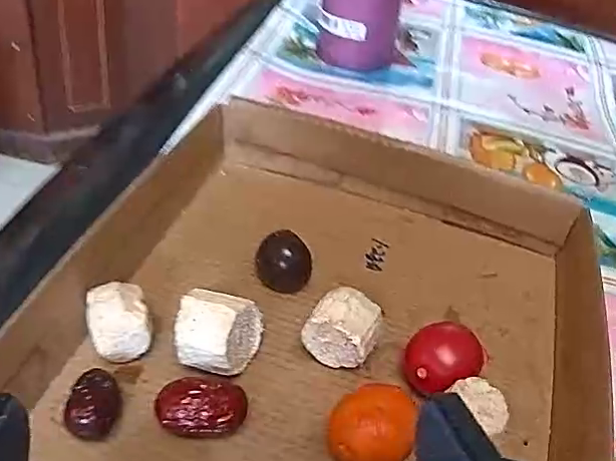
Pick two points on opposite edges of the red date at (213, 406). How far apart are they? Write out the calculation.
Actual size ≈ 3.3 cm
Opposite edges: (155, 406), (248, 406)
Apparent size = 248 − 155 = 93 px
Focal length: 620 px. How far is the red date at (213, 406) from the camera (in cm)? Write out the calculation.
Distance = focal length × actual size ÷ apparent size = 620 × 3.3 ÷ 93 = 22.0 cm
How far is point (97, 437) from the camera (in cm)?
20.6
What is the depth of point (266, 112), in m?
0.324
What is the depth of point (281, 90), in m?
0.421
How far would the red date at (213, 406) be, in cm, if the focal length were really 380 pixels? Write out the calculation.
Distance = focal length × actual size ÷ apparent size = 380 × 3.3 ÷ 93 = 13.5 cm
